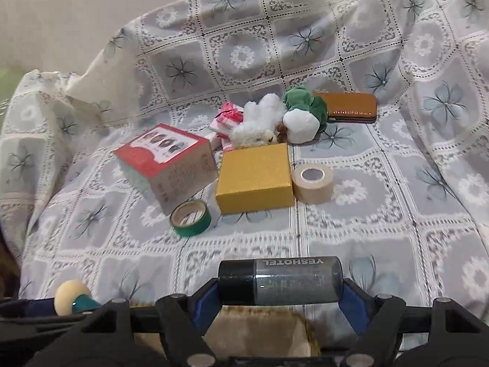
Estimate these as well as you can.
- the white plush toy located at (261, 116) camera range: 36.0 centimetres
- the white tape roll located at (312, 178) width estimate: 4.5 centimetres
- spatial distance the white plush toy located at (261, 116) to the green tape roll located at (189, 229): 18.4 centimetres
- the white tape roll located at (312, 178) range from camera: 30.8 centimetres
